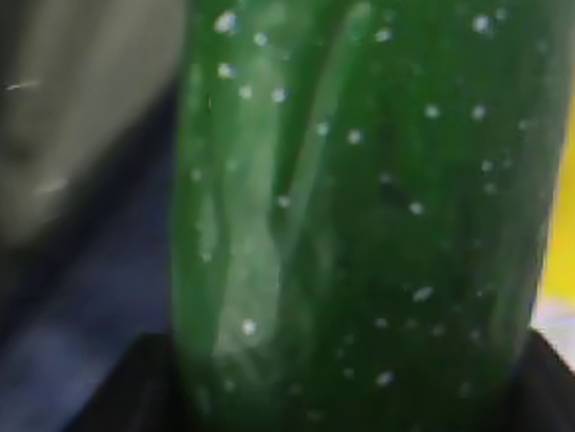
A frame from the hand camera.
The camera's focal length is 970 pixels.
### what depth is point (x=297, y=257) at
(in metres) Return JSON.
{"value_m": 0.092}

### Camera-to-point (x=257, y=34) range? (in metres) Return JSON.
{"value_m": 0.091}

### Does point (x=335, y=194) fall at a range of less than 0.045 metres from the camera? Return JSON.
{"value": false}

### Find the distance between point (x=516, y=231) and point (x=231, y=263). (in metres) Return JSON.
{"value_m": 0.028}

### How far is point (x=335, y=194) from point (x=257, y=34)? (in metres) Return JSON.
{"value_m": 0.017}

### Point (x=301, y=18): more than 0.04 metres from the lens or not? Return JSON.
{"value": true}

### What's the camera depth reading for point (x=231, y=263)? (in metres) Return JSON.
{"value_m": 0.095}

